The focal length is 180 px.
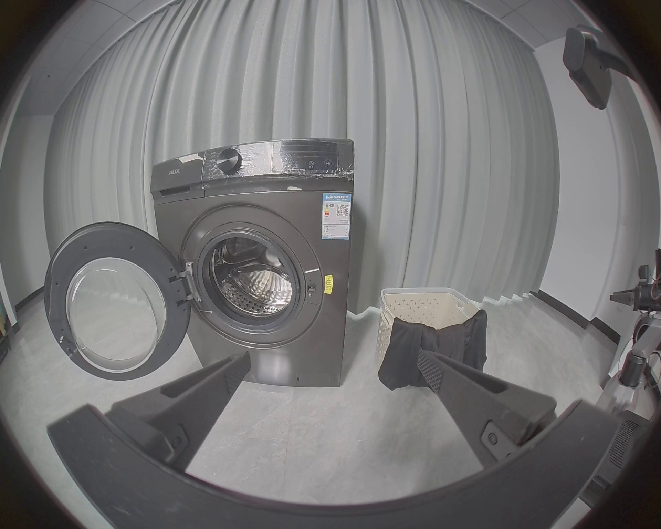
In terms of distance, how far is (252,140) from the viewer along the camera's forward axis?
0.771 m

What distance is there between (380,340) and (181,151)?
1512mm

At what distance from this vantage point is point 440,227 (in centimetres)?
104.2

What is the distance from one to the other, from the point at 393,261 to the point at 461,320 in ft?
1.688

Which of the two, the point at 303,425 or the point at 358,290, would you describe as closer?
the point at 303,425

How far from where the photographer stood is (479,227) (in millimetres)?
988

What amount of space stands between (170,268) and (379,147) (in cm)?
106.8

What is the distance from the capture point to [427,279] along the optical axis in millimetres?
1108

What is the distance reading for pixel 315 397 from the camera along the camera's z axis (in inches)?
23.96

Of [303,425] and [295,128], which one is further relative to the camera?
[295,128]

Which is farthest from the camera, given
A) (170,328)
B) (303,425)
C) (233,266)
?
(233,266)

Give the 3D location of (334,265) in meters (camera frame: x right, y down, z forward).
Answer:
(0.011, 0.002, 0.464)

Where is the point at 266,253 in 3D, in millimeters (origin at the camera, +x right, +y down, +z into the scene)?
(-272, -48, 743)

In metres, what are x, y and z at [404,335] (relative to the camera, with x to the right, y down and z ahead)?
(0.231, 0.223, 0.511)

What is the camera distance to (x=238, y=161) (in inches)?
14.01

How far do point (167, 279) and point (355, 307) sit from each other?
0.987 m

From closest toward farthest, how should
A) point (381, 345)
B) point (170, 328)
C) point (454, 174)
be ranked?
point (170, 328)
point (381, 345)
point (454, 174)

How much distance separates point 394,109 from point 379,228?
722 millimetres

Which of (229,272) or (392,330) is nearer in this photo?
(392,330)

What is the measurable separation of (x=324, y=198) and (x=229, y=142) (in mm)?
841

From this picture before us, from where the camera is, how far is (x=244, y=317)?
57.6 centimetres

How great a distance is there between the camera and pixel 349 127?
2.763ft

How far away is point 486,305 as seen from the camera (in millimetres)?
1192
